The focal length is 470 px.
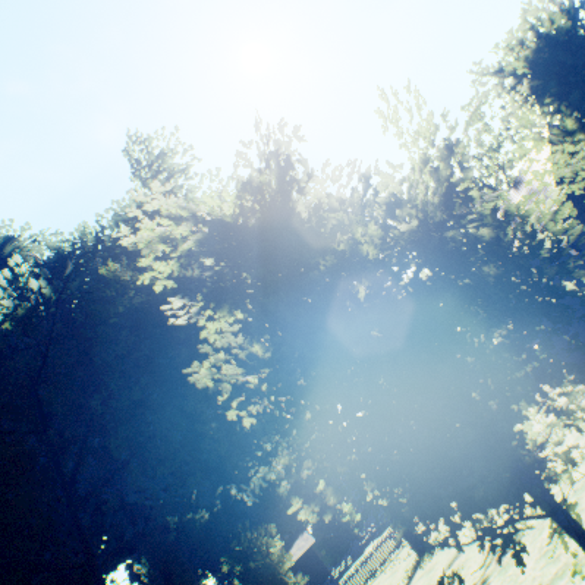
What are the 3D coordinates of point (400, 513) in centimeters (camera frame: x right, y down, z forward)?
(105, 206, 449)

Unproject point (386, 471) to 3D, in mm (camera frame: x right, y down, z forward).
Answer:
(1101, 2016, 5418)

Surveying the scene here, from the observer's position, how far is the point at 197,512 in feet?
204

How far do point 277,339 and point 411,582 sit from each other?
1986 cm

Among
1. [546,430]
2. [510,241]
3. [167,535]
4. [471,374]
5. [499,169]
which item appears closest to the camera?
[471,374]

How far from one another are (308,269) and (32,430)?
1666 cm

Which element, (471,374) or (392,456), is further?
(392,456)

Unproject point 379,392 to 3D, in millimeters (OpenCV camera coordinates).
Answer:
(955, 1053, 5050)

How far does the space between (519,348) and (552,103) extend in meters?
6.44

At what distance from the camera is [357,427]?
5026 millimetres

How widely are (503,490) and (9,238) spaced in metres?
37.1

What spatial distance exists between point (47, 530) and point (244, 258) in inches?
1062

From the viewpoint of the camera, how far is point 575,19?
26.5 feet

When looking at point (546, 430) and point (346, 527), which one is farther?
point (346, 527)

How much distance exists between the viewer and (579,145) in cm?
805

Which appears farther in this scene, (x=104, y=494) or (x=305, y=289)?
(x=104, y=494)

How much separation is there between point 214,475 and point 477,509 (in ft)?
89.0

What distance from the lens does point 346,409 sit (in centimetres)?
579

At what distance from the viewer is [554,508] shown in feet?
14.9

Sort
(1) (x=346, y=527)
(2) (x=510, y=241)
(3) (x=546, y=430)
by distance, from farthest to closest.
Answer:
(1) (x=346, y=527), (3) (x=546, y=430), (2) (x=510, y=241)

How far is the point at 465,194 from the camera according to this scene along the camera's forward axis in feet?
15.0

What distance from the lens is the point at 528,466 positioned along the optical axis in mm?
5266

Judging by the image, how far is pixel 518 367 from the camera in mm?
4574
